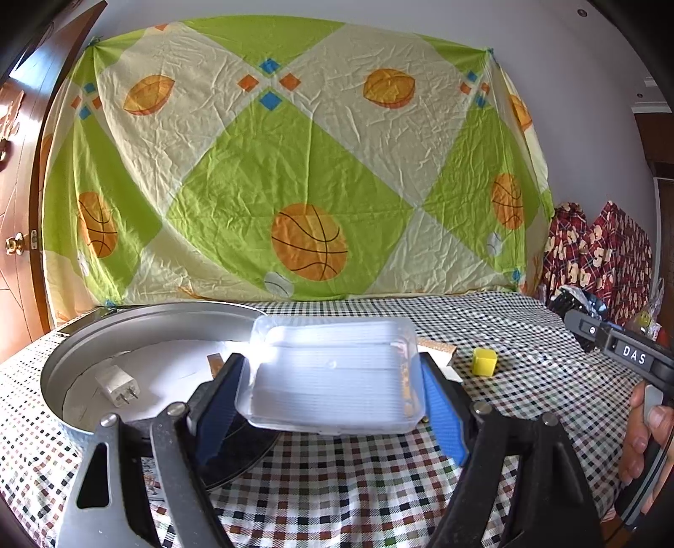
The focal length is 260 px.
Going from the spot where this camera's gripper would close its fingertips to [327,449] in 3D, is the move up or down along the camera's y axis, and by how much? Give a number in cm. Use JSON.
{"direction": "down", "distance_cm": 9.4}

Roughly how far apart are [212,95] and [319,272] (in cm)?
46.6

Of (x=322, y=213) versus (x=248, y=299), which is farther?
(x=248, y=299)

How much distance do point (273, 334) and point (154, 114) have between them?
60.0 centimetres

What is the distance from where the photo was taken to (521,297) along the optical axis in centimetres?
52.9

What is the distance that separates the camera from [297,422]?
0.293ft

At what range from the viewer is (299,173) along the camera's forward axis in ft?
1.553

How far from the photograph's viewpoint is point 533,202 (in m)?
0.598

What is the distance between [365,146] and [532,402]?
53.2cm

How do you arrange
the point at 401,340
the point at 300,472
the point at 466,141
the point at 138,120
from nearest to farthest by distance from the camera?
the point at 401,340 < the point at 300,472 < the point at 138,120 < the point at 466,141

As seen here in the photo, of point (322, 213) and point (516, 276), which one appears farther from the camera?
point (516, 276)

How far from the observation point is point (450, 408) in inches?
2.90

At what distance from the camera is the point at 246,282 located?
0.536 m

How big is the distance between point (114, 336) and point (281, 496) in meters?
0.296

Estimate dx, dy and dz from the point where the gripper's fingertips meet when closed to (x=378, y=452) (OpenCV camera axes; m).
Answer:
(0.040, 0.096, 0.042)

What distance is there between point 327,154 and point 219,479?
21.03 inches

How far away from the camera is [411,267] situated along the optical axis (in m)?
0.569

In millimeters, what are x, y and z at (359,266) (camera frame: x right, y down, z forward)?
(65, -46, 548)

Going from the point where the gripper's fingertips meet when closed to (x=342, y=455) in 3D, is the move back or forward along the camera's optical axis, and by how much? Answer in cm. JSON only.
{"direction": "forward", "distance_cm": 4.1}

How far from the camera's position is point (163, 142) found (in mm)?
397

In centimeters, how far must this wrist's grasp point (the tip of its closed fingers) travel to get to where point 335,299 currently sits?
44.4

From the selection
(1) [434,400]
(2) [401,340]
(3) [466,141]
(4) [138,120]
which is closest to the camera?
(1) [434,400]

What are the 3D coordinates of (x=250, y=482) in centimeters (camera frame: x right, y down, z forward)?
(-5.6, 13.8, 13.9)

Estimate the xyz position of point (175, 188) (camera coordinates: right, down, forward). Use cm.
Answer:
(-31.6, -20.5, 43.3)

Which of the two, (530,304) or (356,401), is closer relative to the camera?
(356,401)

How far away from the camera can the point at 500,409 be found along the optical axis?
201 mm

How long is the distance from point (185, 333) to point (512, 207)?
31.94 inches
